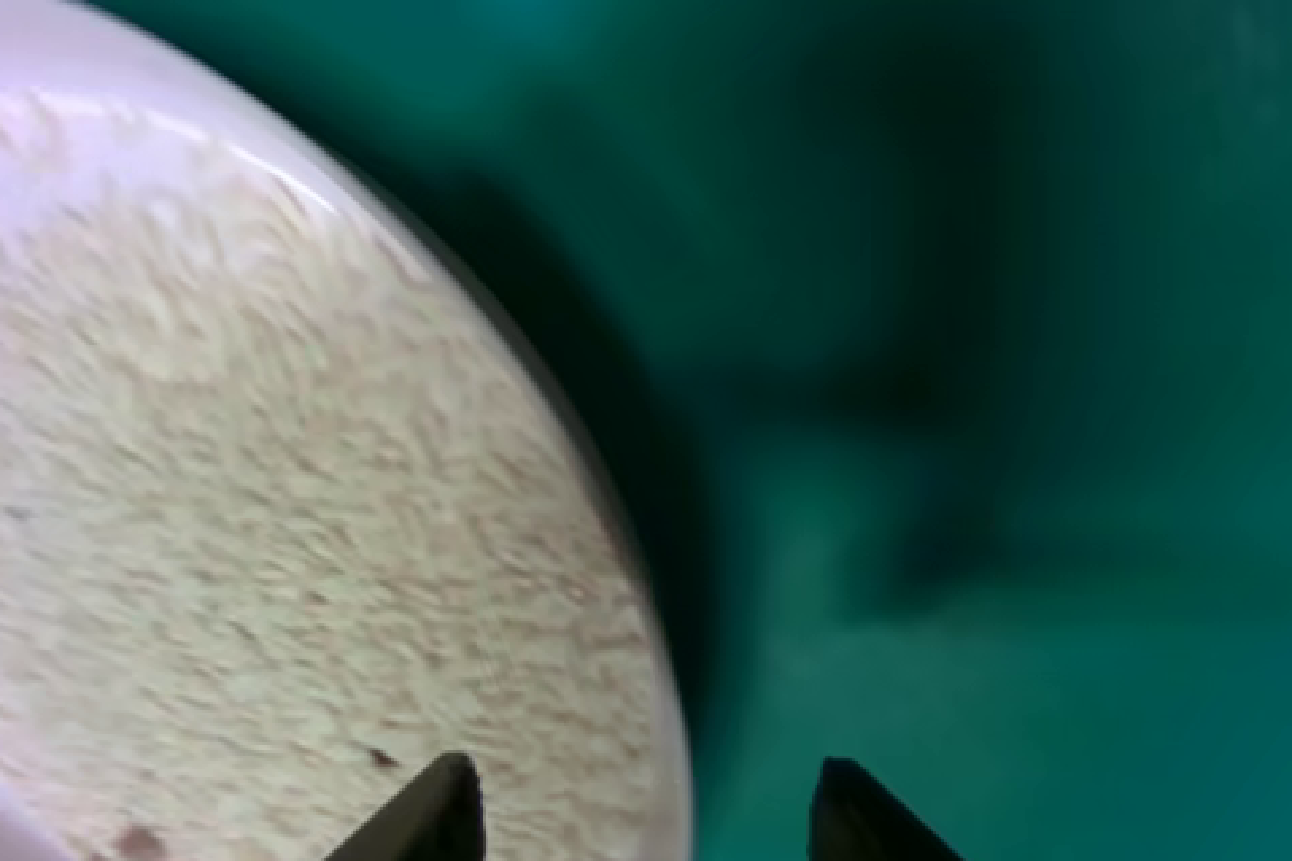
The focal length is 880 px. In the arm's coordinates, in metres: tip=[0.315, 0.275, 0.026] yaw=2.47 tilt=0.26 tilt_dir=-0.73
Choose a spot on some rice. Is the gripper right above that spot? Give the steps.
Rice: at (227, 484)
Where the gripper would land: (696, 653)
Gap right in the picture ≈ -0.072 m
Gap up in the picture ≈ 0.017 m
Picture right, in the arm's axes = (cos(yaw), sin(yaw)) = (cos(2.47), sin(2.47)) = (-0.783, 0.622)
Picture up, in the arm's axes = (-sin(yaw), cos(yaw)) = (-0.622, -0.783)
Move = gap right · picture right + gap up · picture up = -0.072 · (-0.783, 0.622) + 0.017 · (-0.622, -0.783) = (0.046, -0.058) m
Target = tip + move = (0.315, 0.275) + (0.046, -0.058) = (0.361, 0.217) m
Length of the move = √(0.046² + (-0.058)²) = 0.074 m
Lined up (within 0.02 m)? 0.074 ≥ 0.02, so no
